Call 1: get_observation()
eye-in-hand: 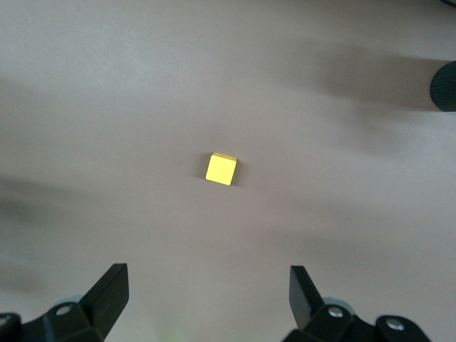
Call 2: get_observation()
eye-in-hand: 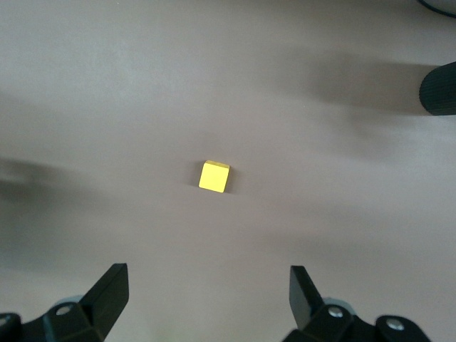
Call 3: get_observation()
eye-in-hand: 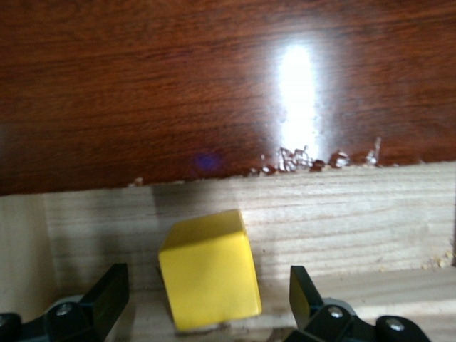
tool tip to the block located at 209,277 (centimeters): 1.9
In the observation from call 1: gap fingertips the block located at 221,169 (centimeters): 37.5
